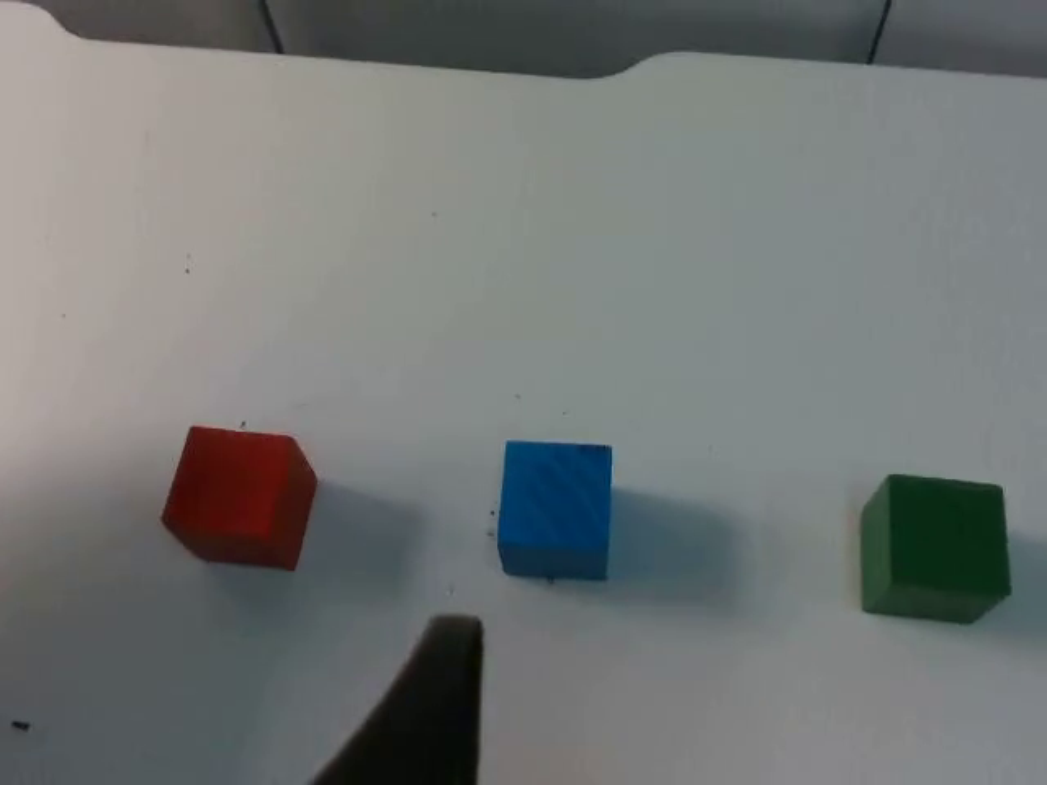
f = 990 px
The span of the green cube from edge to edge is 6.5 cm.
Relative to the camera, the green cube sits at a depth of 42.3 cm.
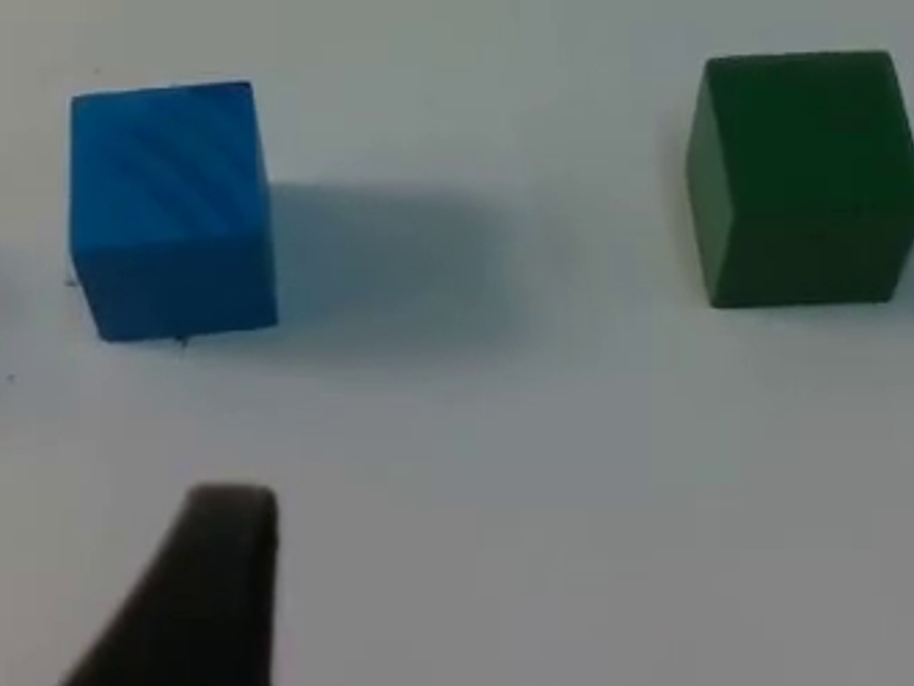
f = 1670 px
The span of the blue cube near (172,210) from edge to edge is 5.1 cm.
Relative to the camera, the green cube near (802,177) sits at a depth of 42.3 cm.
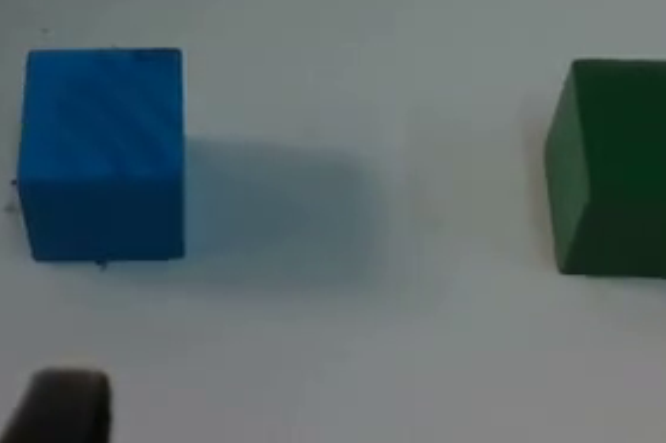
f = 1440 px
Relative to the camera, the green cube near (648,167) sits at a depth of 42.3 cm.
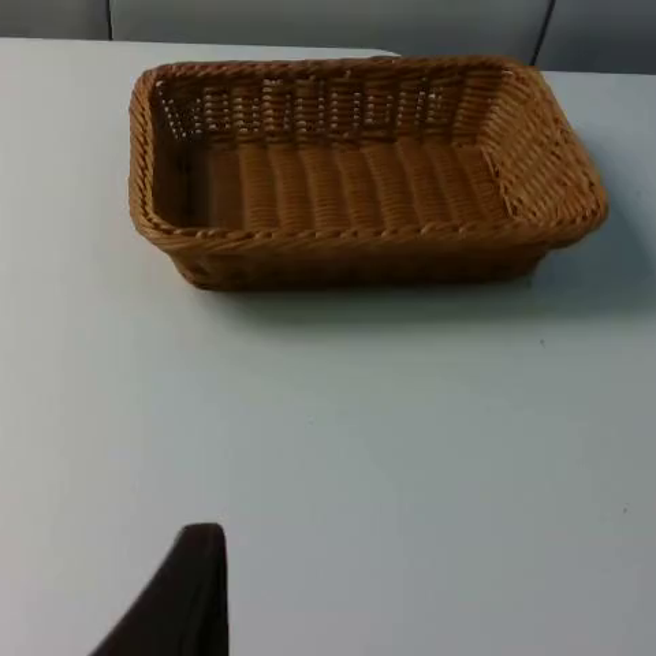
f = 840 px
Relative to the camera, the basket sits at a depth of 64.4 cm.
